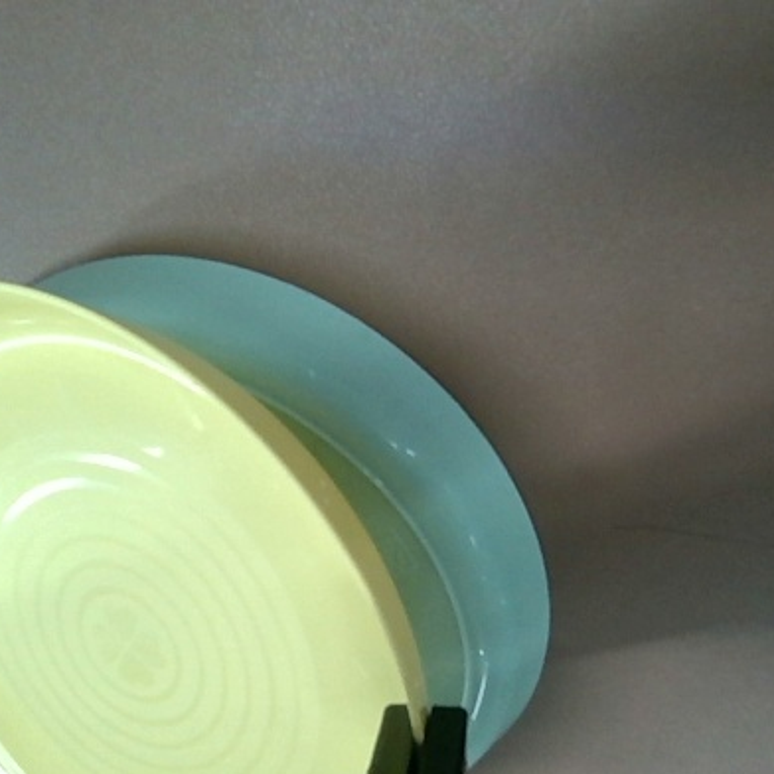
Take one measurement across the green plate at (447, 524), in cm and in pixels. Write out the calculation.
True size: about 13.5 cm
Edges: (166, 255), (542, 666)
Size in the image = sqrt((542 - 166)^2 + (666 - 255)^2) = 557 px
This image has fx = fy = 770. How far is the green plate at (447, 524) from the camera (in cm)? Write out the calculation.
Depth = focal length * true size / size in the image = 770 * 13.5 / 557 = 18.7 cm
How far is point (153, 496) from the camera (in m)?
0.173
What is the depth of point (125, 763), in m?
0.212
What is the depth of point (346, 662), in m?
0.170
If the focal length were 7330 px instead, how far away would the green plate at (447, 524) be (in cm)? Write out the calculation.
Depth = focal length * true size / size in the image = 7330 * 13.5 / 557 = 177.7 cm
